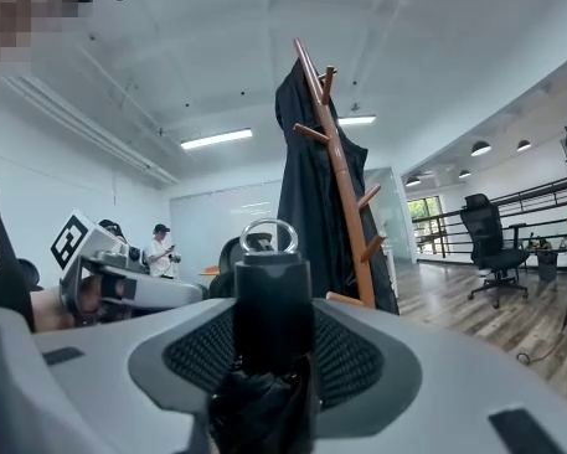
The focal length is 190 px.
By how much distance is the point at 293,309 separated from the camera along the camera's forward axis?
3.59 inches

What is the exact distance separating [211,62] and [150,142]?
6.770 feet

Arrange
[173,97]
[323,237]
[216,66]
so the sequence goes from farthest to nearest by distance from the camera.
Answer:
1. [173,97]
2. [216,66]
3. [323,237]

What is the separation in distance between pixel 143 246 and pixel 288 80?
3.775m

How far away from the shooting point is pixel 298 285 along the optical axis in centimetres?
9.3

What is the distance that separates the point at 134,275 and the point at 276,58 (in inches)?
130.90

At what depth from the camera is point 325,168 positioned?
41.7 cm

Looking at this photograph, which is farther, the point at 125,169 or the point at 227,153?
the point at 227,153

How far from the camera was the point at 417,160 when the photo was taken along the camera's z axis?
11.007 ft

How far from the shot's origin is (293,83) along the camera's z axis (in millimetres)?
499

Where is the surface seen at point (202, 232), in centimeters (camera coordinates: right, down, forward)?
(-170.5, 13.2, 378.8)

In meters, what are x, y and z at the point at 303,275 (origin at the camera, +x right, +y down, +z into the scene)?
(0.010, 0.025, 0.095)

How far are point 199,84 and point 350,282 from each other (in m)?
3.527

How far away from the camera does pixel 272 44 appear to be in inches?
76.86

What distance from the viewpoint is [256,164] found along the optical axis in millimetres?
4021

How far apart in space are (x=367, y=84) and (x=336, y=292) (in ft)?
13.155

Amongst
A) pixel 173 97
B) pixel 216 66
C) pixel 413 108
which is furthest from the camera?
pixel 413 108

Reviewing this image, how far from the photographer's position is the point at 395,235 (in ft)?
13.335

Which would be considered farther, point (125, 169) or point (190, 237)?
point (190, 237)

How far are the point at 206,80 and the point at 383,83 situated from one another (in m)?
3.236

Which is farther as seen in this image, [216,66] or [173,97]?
[173,97]

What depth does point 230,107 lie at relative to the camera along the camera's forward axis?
3.081m

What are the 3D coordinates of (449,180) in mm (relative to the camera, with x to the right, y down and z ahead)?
(4026, -1052, 3586)
